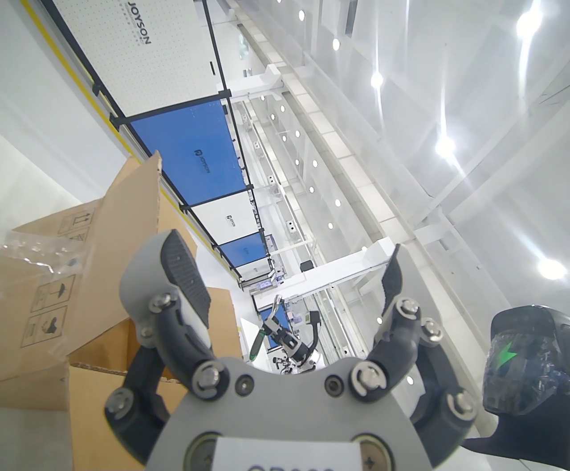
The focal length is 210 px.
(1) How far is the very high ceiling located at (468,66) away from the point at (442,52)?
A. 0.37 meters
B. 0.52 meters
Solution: B. 0.52 meters
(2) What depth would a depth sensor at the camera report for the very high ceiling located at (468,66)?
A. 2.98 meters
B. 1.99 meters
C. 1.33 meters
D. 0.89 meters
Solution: A. 2.98 meters
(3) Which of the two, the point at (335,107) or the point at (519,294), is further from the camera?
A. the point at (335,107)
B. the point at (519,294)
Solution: A. the point at (335,107)
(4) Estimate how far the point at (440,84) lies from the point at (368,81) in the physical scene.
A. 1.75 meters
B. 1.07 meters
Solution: A. 1.75 meters
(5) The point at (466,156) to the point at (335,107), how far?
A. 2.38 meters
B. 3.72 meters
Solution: B. 3.72 meters
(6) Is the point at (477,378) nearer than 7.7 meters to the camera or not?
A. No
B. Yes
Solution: B. Yes
